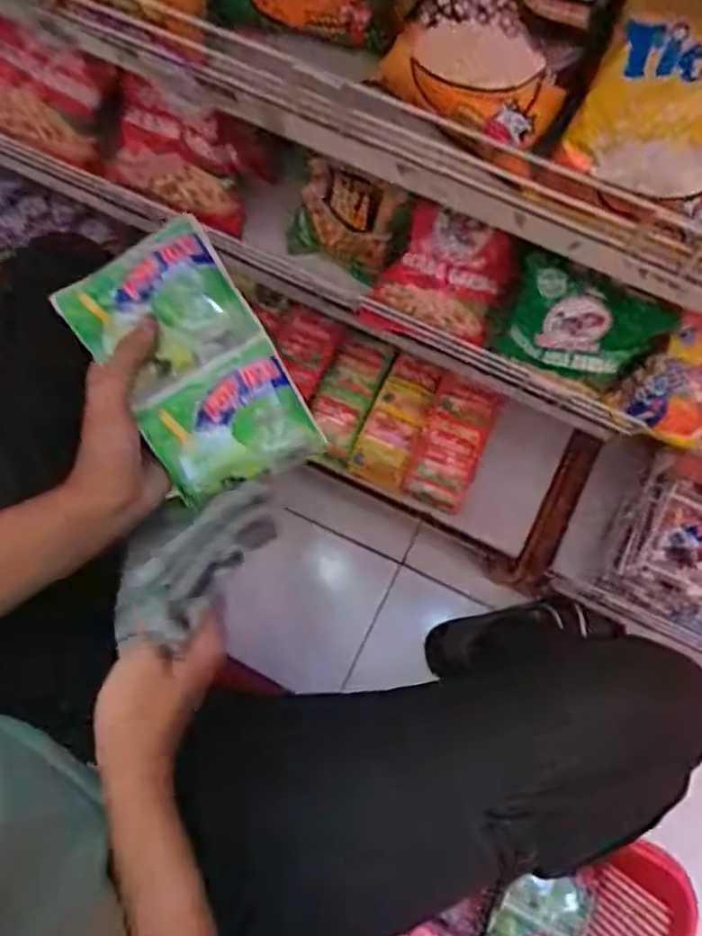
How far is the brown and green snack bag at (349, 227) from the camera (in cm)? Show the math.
Edges: (299, 199), (405, 242)
Real size ≈ 10.5 cm
Size in the image = sqrt((405 - 299)^2 + (242 - 199)^2) = 114 px
Focal length ≈ 710 px
Distance = focal length * real size / size in the image = 710 * 10.5 / 114 = 65.4 cm
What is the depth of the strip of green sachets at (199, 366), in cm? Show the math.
Edges: (137, 242), (279, 472)
Real size ≈ 16.6 cm
Size in the image = sqrt((279 - 137)^2 + (472 - 242)^2) = 270 px
Distance = focal length * real size / size in the image = 710 * 16.6 / 270 = 43.7 cm
